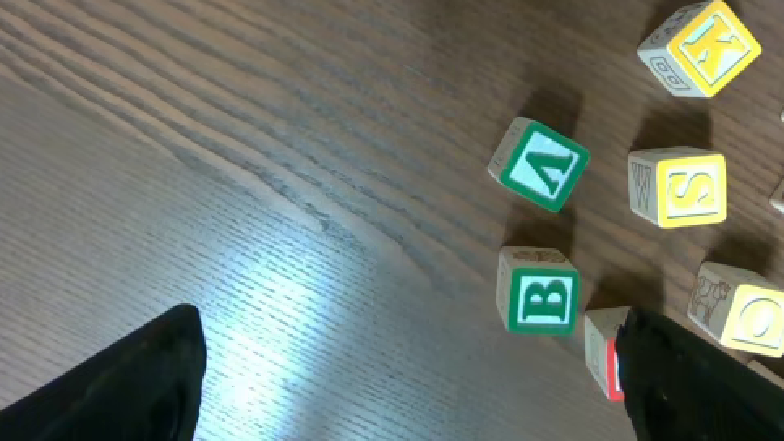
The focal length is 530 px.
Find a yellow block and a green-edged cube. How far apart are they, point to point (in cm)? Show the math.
Yellow block: at (765, 308), depth ≈ 23.1 cm
Green-edged cube: at (538, 162), depth ≈ 22.3 cm
Offset across the image ≈ 12.2 cm
Depth offset = 23.1 − 22.3 = 0.8 cm
Distance = √(offset across the image² + depth offset²) = √(12.2² + 0.8²) = 12.2 cm
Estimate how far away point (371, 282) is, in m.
0.260
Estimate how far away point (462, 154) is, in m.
0.253
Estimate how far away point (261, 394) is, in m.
0.267
